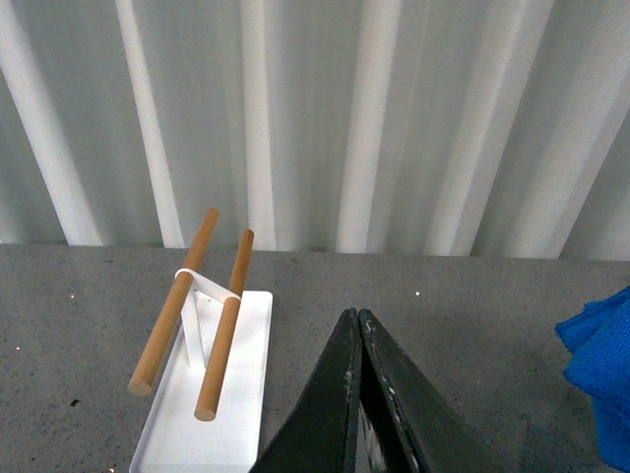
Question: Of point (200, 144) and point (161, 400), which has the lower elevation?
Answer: It's point (161, 400).

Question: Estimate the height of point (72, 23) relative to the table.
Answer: Its height is 13 inches.

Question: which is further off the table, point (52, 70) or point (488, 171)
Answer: Point (52, 70) is higher.

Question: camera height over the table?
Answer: It's 14 inches up.

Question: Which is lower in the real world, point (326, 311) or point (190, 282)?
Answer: Point (326, 311) is lower.

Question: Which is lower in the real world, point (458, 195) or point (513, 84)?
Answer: It's point (458, 195).

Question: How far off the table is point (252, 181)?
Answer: Its height is 5 inches.

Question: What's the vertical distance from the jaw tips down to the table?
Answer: The tips are 11 inches up.

